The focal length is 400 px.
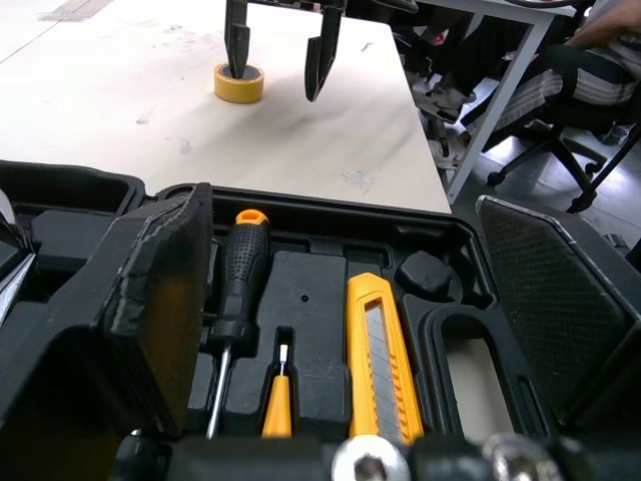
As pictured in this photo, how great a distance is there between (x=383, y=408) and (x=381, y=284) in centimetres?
6.6

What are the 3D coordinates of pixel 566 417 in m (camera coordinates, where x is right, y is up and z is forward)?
(0.043, -0.031, 0.068)

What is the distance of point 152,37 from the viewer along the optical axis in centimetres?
47.2

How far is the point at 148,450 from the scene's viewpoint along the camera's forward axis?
0.075 metres

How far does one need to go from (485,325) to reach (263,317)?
105mm

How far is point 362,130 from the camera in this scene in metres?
0.376

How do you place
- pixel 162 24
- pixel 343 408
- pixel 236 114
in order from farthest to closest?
pixel 162 24 → pixel 236 114 → pixel 343 408

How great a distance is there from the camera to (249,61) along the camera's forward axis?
461 mm

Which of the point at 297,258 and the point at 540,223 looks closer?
the point at 540,223

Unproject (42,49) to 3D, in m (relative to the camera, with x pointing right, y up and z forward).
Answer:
(-0.287, 0.198, 0.404)

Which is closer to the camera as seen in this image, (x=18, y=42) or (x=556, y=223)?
(x=556, y=223)

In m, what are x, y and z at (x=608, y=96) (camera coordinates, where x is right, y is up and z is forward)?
(0.953, 0.474, 1.277)

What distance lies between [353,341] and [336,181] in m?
0.155

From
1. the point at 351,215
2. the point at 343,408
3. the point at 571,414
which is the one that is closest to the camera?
the point at 571,414

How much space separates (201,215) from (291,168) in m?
0.229

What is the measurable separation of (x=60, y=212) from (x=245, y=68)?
24.6cm

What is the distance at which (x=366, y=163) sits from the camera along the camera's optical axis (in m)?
0.332

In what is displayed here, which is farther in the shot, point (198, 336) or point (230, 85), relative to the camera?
point (230, 85)

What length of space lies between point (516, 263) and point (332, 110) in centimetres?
34.4

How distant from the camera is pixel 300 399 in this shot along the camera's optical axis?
157 millimetres

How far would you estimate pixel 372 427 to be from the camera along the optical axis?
15.3cm

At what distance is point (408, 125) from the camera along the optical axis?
1.304 ft

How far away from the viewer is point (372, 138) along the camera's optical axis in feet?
1.204
